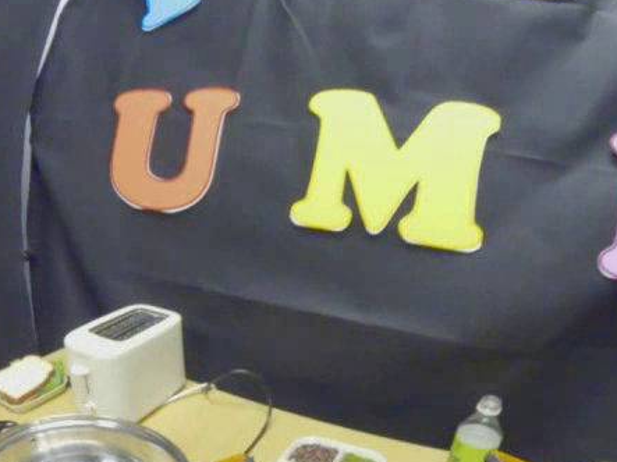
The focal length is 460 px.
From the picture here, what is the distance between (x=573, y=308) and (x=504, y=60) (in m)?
0.535

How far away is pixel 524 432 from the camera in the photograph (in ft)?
2.297

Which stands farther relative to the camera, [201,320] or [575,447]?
[201,320]

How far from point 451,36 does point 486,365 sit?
71.8 centimetres

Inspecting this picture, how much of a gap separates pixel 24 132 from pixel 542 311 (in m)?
1.241

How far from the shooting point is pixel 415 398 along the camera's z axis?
0.784 m

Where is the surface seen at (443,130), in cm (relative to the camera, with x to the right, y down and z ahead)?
(24.0, -21.6, 77.7)

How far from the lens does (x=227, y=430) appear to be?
2.072 feet

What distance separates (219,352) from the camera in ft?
3.042

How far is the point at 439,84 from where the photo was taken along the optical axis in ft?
2.566

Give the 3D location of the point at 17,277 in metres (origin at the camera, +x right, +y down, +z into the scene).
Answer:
(-0.744, 0.100, 0.960)

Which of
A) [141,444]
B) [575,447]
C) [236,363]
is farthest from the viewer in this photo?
[236,363]

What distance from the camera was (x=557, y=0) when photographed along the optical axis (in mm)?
676

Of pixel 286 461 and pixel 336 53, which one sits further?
pixel 336 53

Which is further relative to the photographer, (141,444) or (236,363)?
(236,363)

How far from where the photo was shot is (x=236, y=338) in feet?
2.999

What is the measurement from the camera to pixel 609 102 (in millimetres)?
647

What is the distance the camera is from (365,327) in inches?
32.16

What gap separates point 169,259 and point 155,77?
465 mm

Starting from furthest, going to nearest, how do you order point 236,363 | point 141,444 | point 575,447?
1. point 236,363
2. point 575,447
3. point 141,444

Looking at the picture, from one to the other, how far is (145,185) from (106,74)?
0.330 m

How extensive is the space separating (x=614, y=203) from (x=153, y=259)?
3.033 ft

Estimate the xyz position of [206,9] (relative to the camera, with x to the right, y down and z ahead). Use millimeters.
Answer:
(-248, -586, 902)
